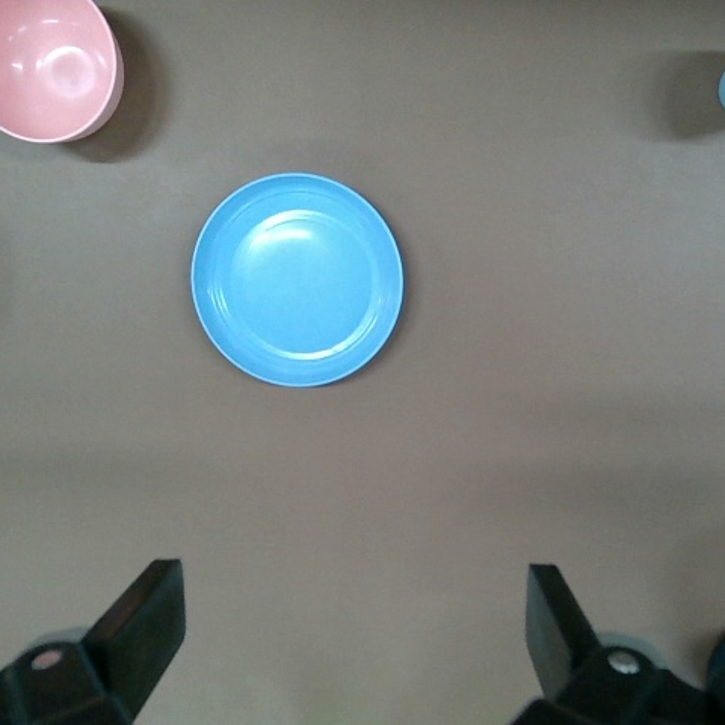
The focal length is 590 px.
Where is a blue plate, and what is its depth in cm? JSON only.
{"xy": [296, 268], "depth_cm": 56.1}
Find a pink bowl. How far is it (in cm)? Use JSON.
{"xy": [38, 61], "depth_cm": 52.2}
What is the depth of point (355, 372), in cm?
58.2
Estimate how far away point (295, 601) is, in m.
0.624
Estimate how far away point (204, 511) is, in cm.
60.8
